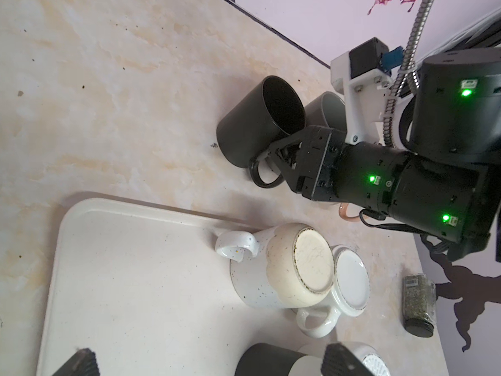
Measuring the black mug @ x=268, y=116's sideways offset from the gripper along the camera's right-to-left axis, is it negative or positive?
Negative
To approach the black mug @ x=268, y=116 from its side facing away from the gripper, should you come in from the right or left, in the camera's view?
Right
